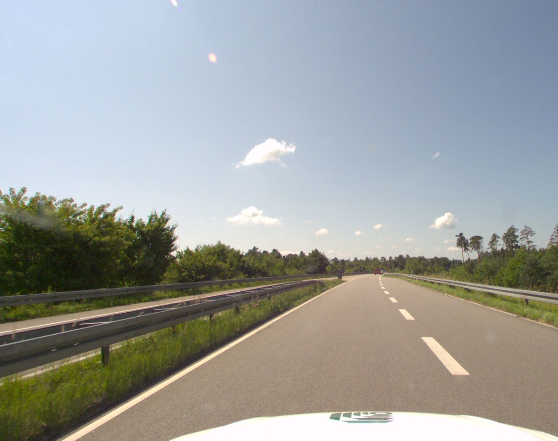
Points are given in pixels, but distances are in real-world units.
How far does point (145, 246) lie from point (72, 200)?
603cm

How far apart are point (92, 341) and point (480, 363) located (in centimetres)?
553

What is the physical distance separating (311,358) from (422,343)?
242 cm

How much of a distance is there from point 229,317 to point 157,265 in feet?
58.8

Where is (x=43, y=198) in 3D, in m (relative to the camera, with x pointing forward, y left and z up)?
(19.42, 9.94, 0.77)

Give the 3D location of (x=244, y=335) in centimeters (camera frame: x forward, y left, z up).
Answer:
(900, 74, -264)

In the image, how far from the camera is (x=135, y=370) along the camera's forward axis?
549 cm

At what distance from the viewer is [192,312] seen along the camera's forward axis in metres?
8.15

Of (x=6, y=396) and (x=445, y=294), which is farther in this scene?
(x=445, y=294)

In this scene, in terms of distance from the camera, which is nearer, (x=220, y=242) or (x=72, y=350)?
(x=72, y=350)

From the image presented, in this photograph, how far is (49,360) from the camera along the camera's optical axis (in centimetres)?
459

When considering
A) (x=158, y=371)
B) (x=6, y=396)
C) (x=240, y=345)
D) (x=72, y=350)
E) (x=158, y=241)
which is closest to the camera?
(x=6, y=396)

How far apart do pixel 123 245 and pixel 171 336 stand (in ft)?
52.6

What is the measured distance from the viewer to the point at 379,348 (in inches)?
270

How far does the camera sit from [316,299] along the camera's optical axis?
62.5 feet

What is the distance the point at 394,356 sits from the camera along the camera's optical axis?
619 cm

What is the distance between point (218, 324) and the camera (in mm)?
9235

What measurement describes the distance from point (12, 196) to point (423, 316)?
1907cm

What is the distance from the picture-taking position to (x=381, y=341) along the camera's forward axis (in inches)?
293

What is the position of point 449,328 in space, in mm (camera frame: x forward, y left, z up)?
(8701, -4232, -2625)

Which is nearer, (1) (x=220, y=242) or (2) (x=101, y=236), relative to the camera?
(2) (x=101, y=236)

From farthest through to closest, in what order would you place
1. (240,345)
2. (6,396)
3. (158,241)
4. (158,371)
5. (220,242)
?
(220,242), (158,241), (240,345), (158,371), (6,396)

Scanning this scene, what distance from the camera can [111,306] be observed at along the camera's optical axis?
677 inches
